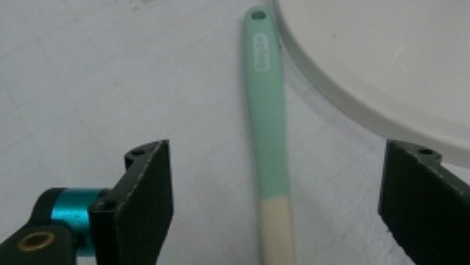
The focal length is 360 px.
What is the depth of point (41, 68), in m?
0.183
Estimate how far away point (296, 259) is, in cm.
13.0
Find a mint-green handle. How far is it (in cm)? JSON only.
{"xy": [262, 69], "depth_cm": 16.7}
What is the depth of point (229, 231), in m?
0.137
